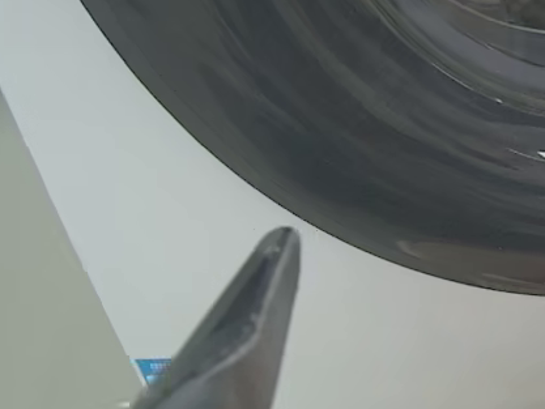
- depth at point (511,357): 0.42 meters
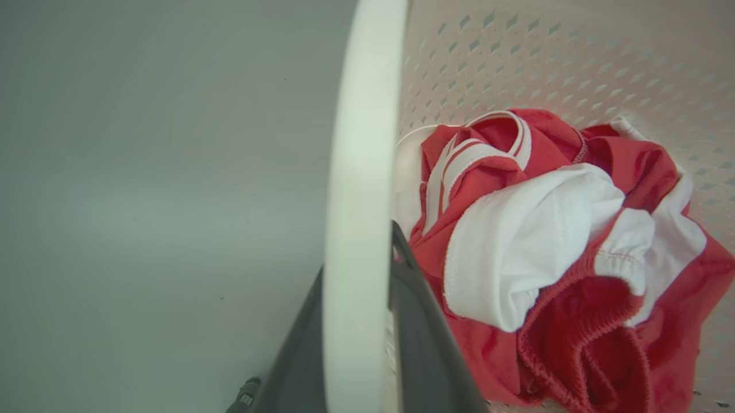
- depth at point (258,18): 0.31 meters
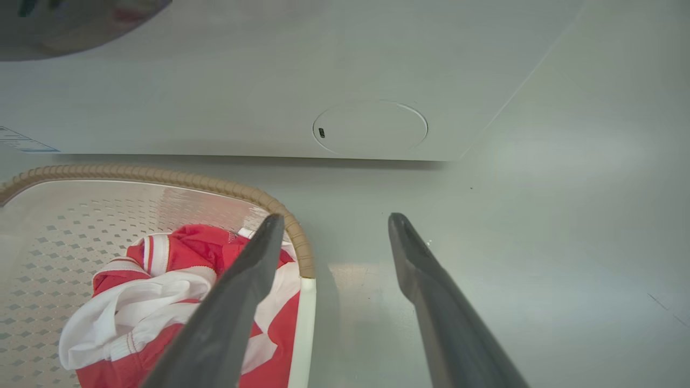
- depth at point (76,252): 0.25 meters
